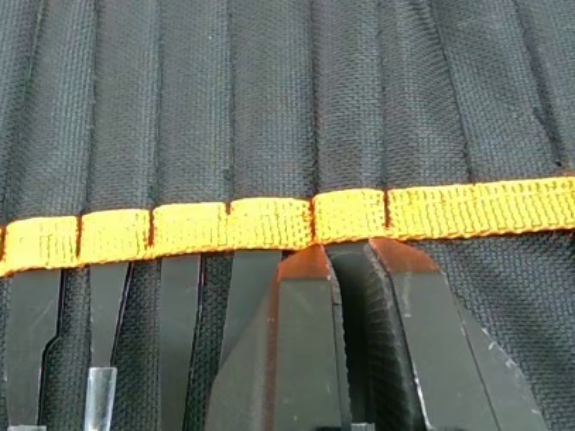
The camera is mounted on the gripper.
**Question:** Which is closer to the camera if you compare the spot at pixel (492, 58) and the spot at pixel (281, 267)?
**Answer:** spot at pixel (281, 267)

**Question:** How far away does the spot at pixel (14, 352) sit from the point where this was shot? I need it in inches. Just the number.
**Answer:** 4.1

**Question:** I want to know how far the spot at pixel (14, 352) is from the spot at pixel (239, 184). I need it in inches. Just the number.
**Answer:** 2.0

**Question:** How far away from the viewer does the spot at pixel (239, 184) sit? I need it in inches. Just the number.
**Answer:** 4.3

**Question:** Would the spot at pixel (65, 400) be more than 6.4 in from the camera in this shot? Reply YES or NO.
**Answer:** NO

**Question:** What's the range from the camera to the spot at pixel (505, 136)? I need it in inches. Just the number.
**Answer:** 4.2

